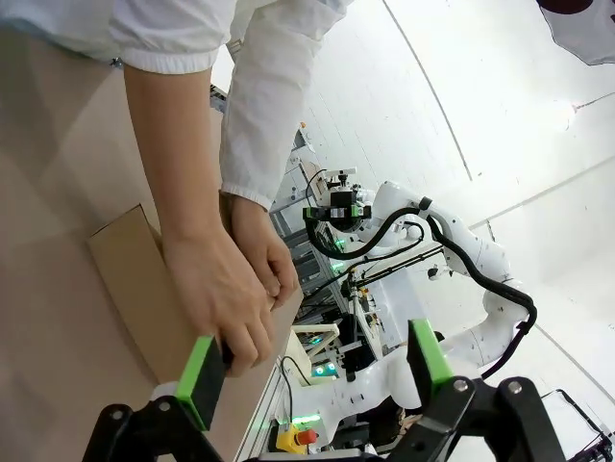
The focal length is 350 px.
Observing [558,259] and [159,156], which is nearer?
[159,156]

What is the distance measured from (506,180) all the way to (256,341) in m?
4.264

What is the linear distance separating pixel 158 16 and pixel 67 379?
0.985 feet

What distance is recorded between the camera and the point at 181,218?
28.2 centimetres

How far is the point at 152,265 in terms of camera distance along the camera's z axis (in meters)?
0.306

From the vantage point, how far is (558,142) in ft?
11.445

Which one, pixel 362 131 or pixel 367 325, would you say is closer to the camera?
pixel 367 325

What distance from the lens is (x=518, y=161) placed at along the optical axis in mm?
3662

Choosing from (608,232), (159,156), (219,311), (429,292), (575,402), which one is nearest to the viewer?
(159,156)

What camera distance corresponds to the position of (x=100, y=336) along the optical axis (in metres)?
0.281

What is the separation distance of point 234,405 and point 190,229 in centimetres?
29.9

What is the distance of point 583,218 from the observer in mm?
3545

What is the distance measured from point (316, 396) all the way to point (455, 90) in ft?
12.994

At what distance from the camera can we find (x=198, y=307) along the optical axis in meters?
0.296

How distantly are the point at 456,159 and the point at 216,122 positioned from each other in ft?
11.877

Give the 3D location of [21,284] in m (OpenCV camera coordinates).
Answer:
(-0.233, 0.039, 0.213)

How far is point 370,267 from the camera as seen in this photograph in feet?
9.742

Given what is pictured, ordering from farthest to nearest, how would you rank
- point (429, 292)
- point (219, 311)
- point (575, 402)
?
1. point (429, 292)
2. point (575, 402)
3. point (219, 311)

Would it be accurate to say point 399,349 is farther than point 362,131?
No

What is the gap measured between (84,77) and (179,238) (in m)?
0.304

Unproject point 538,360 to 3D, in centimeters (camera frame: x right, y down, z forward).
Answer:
(223.0, 120.6, 272.9)

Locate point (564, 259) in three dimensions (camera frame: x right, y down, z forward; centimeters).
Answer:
(331.1, 30.2, 367.3)

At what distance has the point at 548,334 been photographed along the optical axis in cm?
296.8
